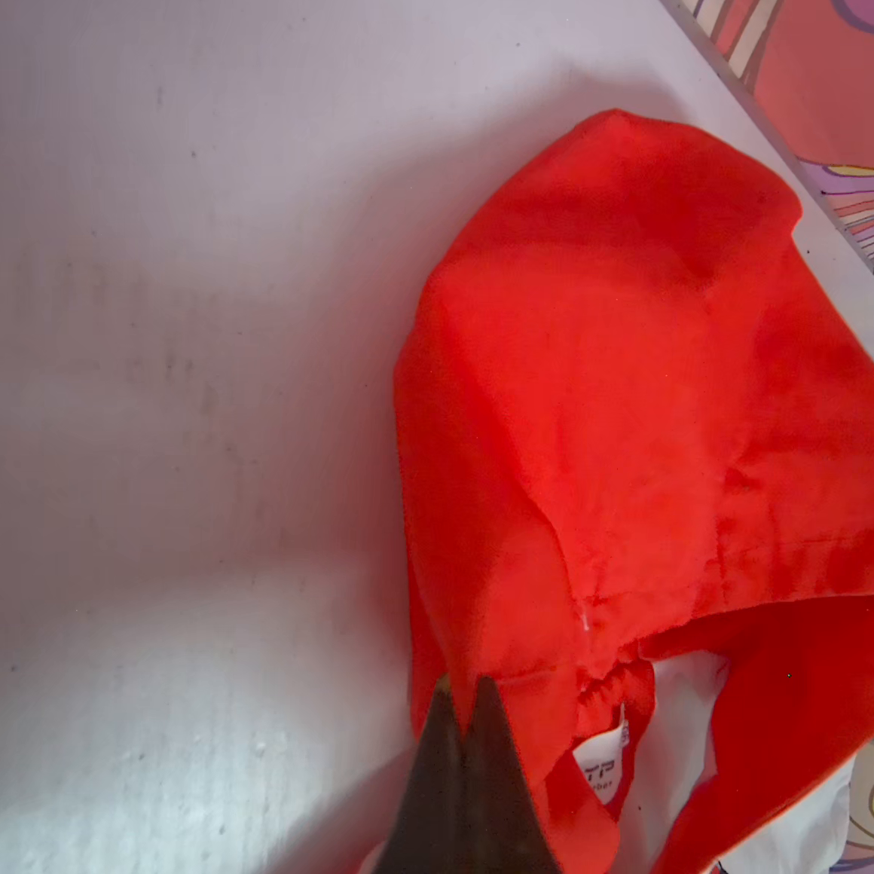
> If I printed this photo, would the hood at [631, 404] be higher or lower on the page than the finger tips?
higher
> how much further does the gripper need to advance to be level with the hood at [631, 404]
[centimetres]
8.6 cm
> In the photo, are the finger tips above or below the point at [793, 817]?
above
